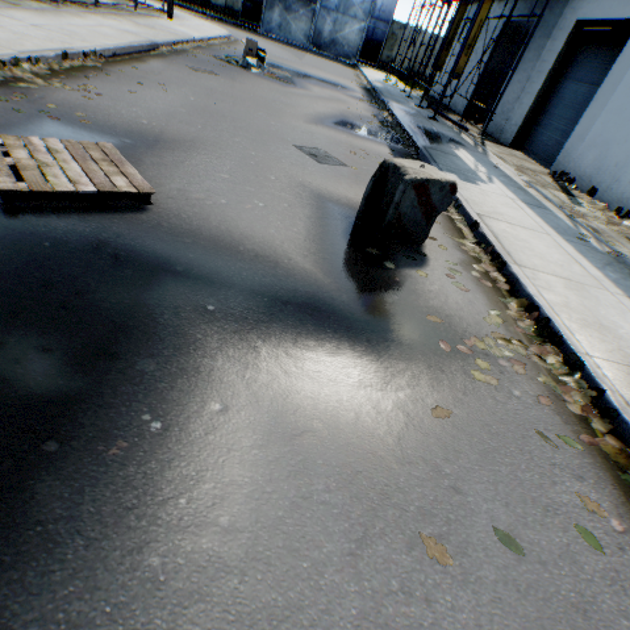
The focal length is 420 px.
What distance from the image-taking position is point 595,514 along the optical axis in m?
2.63

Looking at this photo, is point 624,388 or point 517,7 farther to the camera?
point 517,7

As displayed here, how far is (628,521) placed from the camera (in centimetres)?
266

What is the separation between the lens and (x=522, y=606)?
1.99 meters

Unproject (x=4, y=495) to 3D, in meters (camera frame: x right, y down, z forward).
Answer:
(-1.32, 0.77, 1.71)

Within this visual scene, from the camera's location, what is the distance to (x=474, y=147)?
13.5 metres

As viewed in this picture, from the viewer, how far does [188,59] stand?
1298cm

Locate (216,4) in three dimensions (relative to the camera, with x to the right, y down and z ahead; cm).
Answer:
(-777, -2417, 3406)

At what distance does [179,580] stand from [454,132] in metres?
16.6

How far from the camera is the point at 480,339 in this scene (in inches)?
159

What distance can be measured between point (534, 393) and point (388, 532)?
2.10 metres

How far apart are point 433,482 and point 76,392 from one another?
6.85ft

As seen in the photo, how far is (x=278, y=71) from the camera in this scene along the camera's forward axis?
55.8 feet

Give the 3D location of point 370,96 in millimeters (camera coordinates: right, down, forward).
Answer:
(2402, -9543, 19170)

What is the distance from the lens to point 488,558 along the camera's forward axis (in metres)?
2.15

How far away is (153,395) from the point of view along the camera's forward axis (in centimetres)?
237

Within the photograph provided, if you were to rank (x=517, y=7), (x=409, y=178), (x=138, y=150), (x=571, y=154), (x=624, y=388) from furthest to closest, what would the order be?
(x=517, y=7) > (x=571, y=154) > (x=138, y=150) > (x=409, y=178) > (x=624, y=388)

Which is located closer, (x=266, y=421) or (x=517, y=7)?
(x=266, y=421)

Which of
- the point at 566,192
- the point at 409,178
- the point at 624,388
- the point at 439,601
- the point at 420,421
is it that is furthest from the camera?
the point at 566,192

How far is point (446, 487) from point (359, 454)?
0.54 metres

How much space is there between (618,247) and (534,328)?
493cm

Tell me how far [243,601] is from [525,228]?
7156mm

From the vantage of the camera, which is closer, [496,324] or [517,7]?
[496,324]
